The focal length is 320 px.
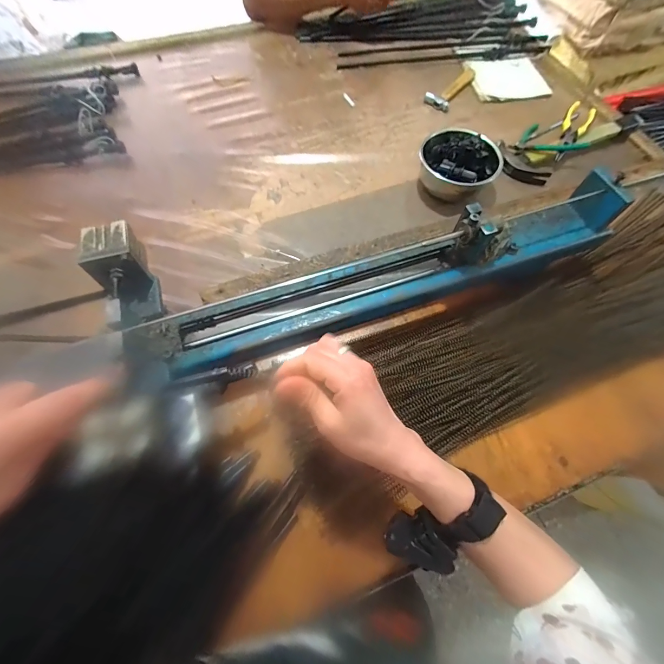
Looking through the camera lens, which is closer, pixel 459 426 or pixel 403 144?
pixel 459 426

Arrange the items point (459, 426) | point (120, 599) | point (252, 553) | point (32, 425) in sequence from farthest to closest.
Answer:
point (459, 426) > point (252, 553) > point (120, 599) > point (32, 425)

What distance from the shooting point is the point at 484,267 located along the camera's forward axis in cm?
45.6

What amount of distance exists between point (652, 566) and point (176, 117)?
1.581 meters

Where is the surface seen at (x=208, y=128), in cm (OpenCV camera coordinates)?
(-30.0, -49.5, 77.4)

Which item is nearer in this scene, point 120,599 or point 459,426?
point 120,599

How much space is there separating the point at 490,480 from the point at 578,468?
0.130 meters

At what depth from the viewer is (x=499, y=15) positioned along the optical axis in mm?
836

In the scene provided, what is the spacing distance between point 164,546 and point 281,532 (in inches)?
4.89

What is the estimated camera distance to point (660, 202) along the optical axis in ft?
2.042

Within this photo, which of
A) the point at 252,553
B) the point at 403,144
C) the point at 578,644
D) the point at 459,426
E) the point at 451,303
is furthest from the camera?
the point at 403,144

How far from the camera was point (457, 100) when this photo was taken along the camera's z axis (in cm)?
74.7

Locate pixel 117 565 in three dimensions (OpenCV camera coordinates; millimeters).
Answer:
(-203, 221, 302)

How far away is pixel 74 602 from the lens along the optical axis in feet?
0.903

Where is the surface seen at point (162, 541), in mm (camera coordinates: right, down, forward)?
(-176, 218, 331)

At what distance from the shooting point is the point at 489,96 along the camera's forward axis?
751 millimetres

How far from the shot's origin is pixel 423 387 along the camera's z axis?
447 mm

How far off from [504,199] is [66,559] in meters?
0.802

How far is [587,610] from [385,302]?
1.088 feet

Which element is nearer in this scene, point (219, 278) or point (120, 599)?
point (120, 599)

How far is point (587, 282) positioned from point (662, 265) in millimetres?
143

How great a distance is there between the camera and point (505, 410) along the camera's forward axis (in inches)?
17.33

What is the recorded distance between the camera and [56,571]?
0.879ft
